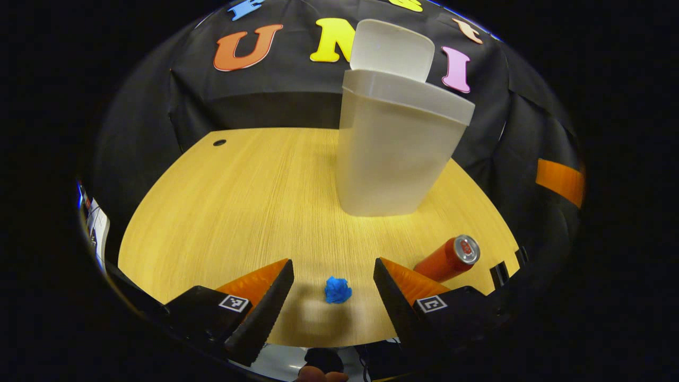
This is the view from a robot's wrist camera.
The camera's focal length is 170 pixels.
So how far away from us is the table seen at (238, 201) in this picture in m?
It's about 0.311 metres away.
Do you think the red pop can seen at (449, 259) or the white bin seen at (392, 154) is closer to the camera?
The red pop can is closer to the camera.
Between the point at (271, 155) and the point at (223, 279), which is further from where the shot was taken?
That would be the point at (271, 155).
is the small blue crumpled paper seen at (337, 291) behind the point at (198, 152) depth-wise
no
